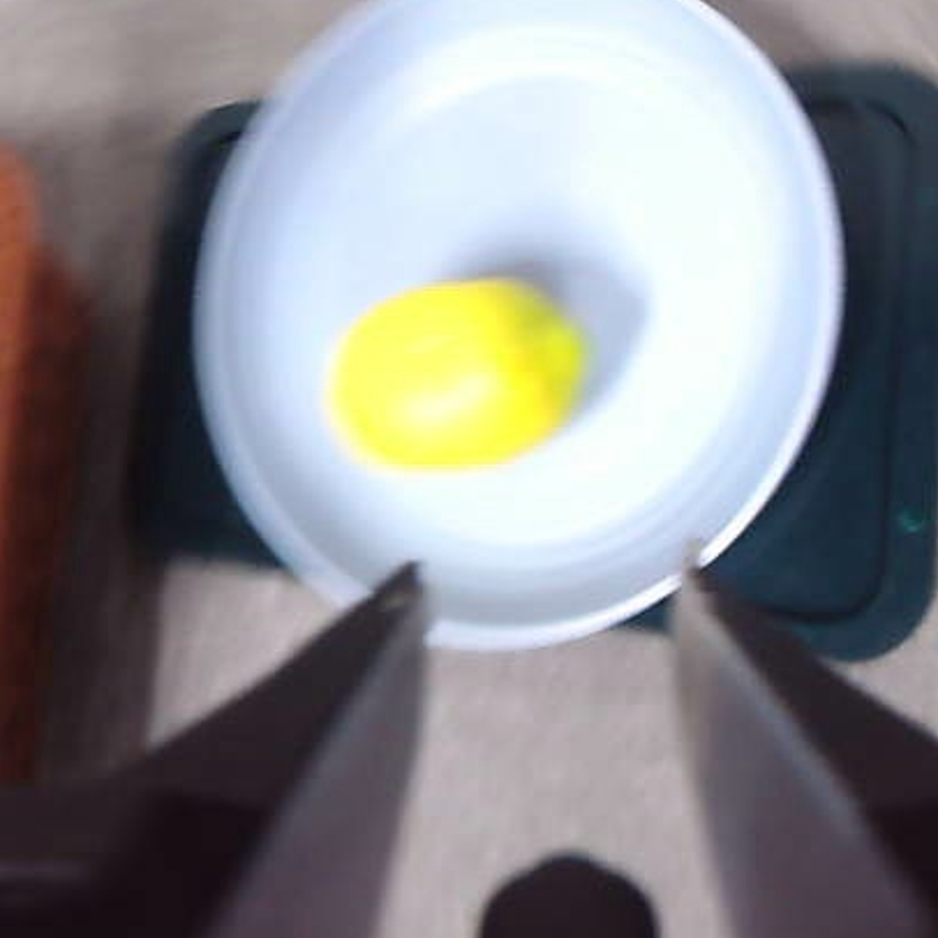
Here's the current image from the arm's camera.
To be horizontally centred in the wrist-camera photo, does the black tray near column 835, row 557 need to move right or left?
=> left
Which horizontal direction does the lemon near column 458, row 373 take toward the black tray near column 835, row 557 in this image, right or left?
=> right
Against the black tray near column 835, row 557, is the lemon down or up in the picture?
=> up
